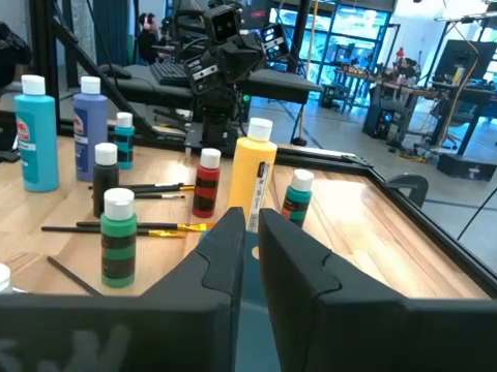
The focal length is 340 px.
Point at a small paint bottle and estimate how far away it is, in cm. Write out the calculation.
Location: (119, 217)
Edges: (101, 237), (135, 237)
Span in pixels = 135 − 101 = 34 px
True span ≈ 3.1 cm
Distance from the camera = focal length × true span ÷ span in pixels = 340 × 3.1 ÷ 34 = 31.0 cm
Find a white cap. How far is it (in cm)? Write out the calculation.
Location: (119, 196)
Edges: (119, 188), (119, 220)
Span in pixels = 220 − 188 = 32 px
True span ≈ 3.0 cm
Distance from the camera = focal length × true span ÷ span in pixels = 340 × 3.0 ÷ 32 = 31.9 cm
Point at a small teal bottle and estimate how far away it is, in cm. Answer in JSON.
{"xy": [34, 103], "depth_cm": 42.8}
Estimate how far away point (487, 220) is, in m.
2.812
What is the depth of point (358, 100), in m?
4.942
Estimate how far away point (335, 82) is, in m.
4.901
